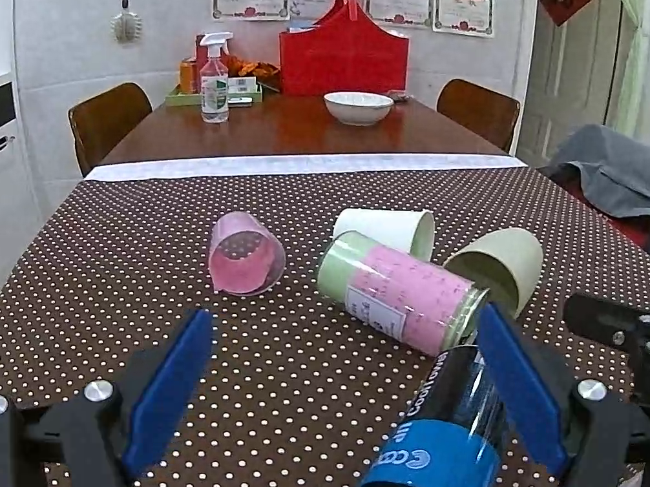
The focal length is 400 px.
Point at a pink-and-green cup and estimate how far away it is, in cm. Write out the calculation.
Position in the image: (397, 294)
Opposite edges: (380, 331), (414, 257)
Apparent span = sqrt((414 - 380)^2 + (331 - 257)^2) = 81 px
Physical span: about 6.5 cm
Depth = focal length * physical span / apparent span = 400 * 6.5 / 81 = 32.1 cm
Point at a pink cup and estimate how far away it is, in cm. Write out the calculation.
Position in the image: (244, 257)
Opposite edges: (208, 253), (284, 253)
Apparent span = 284 - 208 = 76 px
Physical span: about 7.0 cm
Depth = focal length * physical span / apparent span = 400 * 7.0 / 76 = 36.8 cm
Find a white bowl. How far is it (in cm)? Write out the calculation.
Position in the image: (359, 108)
Opposite edges: (326, 106), (389, 111)
Apparent span = sqrt((389 - 326)^2 + (111 - 106)^2) = 63 px
Physical span: about 15.1 cm
Depth = focal length * physical span / apparent span = 400 * 15.1 / 63 = 95.9 cm
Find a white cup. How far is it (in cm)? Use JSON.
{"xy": [389, 227], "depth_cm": 37.4}
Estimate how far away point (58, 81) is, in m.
1.195
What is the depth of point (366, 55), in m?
1.231
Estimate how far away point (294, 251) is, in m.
0.436
